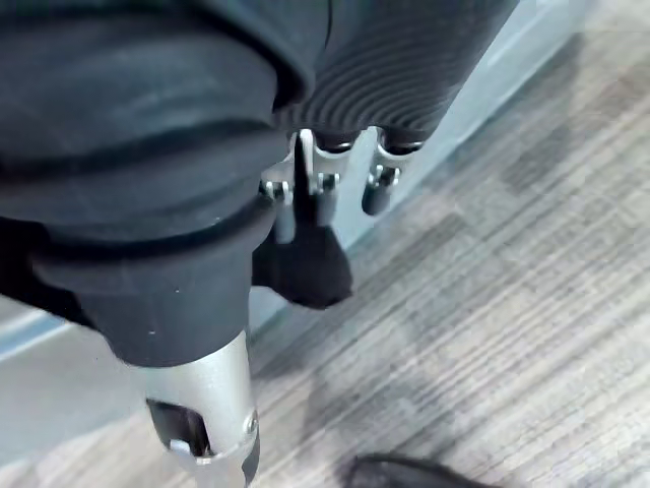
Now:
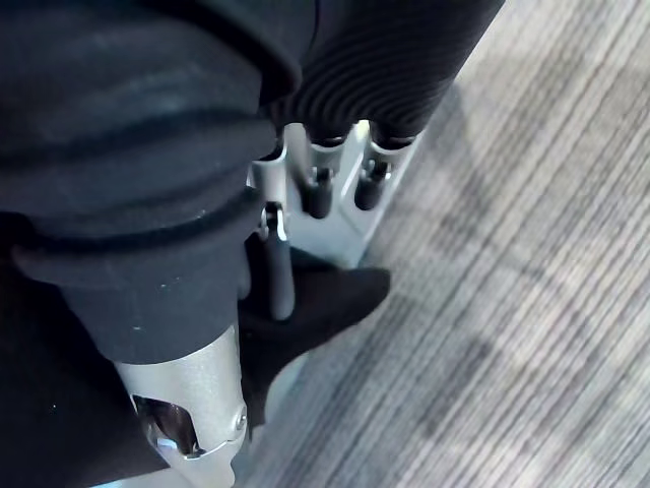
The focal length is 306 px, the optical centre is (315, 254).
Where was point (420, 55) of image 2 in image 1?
on the gripper
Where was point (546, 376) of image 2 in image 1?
[552, 312]
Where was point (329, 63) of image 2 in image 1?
on the gripper
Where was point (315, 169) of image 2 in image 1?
on the gripper
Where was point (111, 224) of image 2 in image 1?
on the gripper
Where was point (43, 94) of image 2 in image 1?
on the gripper
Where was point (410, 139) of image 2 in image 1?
on the gripper
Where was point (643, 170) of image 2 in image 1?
out of view
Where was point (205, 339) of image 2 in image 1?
on the gripper
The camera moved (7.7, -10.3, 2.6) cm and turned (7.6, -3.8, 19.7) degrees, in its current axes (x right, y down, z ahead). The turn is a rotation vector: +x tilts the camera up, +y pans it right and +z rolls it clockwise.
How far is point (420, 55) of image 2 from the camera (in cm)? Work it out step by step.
Match in image 1: it moves with the camera, so can't triangulate
Depth by eye ≈ 6.4 cm
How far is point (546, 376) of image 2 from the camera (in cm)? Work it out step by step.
Match in image 1: (552, 312)
Lens distortion: small
Without the rotation = (552, 312) rotated by (-7.6, 3.8, -19.7) degrees = (604, 264)
Parallax in y = 264 - 376 = -112 px
Pixels from centre = 264 - 254 = 10 px
Depth = (focal length * move down - pixels from centre * move ahead) / parallax = (306 * (-10.3) - 10 * 2.6) / (-112) = (-3151.8 - 26) / (-112) = -3177.8 / (-112) = 28.4 cm
